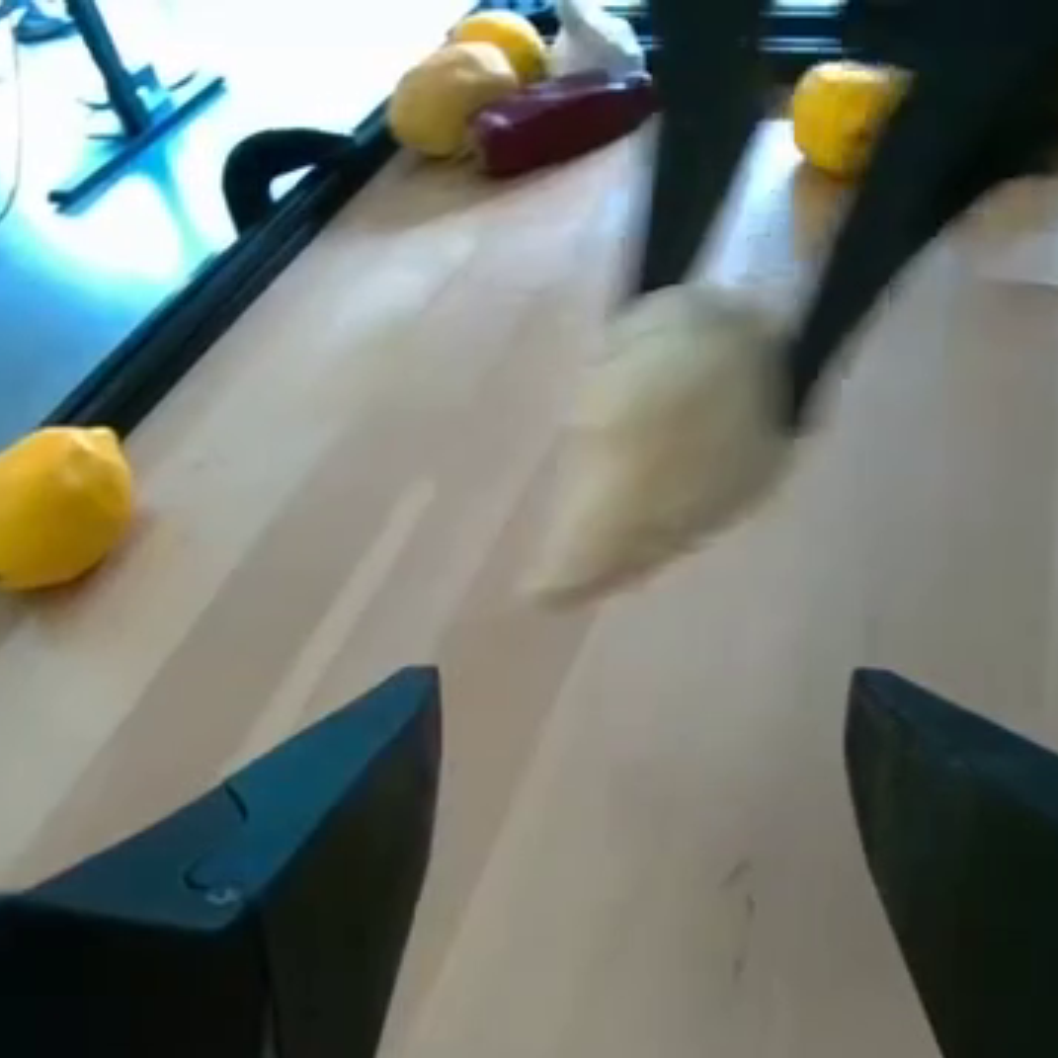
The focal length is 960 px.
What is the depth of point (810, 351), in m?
0.159
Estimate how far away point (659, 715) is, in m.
0.298
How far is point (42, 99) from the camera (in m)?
3.061
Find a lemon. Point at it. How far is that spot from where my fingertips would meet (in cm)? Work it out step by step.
Where the fingertips would meet: at (654, 710), depth: about 11.0 cm
Lemon: at (54, 490), depth: about 35.1 cm
Forward = object depth - fingertip depth = 35.1 - 11.0 = 24.1 cm
Right of the fingertips: about -19.8 cm
Down from the fingertips: about -3.8 cm
Total distance = sqrt(forward^2 + right^2 + down^2) = sqrt(24.1^2 + (-19.8)^2 + (-3.8)^2) = 31.4 cm
